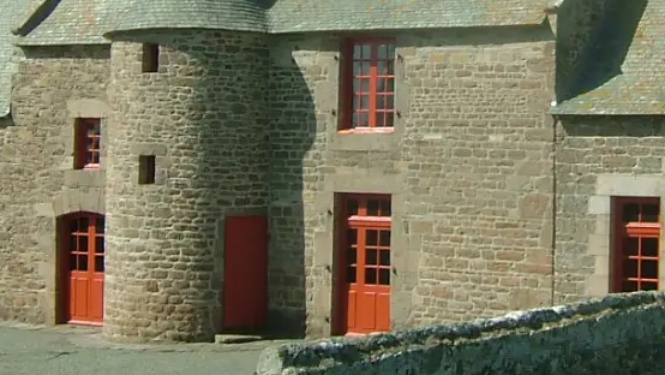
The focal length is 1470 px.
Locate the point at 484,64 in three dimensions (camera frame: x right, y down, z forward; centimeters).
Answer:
(232, -188, 2233)

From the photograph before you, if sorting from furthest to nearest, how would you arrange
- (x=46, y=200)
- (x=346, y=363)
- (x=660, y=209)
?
(x=46, y=200)
(x=660, y=209)
(x=346, y=363)

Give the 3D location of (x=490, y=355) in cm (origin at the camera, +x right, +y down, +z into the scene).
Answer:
(107, 113, 993)

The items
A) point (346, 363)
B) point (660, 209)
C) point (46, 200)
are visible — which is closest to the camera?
point (346, 363)

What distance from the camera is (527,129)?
2182 centimetres

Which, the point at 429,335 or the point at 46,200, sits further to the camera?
the point at 46,200

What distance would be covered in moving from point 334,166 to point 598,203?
474 cm

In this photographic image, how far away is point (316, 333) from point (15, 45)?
815 centimetres

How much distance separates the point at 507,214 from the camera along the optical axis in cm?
2208

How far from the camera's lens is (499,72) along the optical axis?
22.2m

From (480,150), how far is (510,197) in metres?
0.89

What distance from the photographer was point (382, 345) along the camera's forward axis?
30.5 ft

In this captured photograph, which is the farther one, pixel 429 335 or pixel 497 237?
pixel 497 237

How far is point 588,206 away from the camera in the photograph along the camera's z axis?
837 inches

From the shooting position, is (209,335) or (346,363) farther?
(209,335)

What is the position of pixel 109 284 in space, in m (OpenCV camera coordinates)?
(-3.66, 1.59, 24.84)

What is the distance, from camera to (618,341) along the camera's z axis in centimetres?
1155

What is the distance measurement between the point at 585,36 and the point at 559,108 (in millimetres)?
1456

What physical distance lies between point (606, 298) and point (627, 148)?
359 inches

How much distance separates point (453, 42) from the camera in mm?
22676

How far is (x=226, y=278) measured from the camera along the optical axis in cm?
2429

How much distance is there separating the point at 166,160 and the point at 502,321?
1431cm

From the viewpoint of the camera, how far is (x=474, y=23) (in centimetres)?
2221
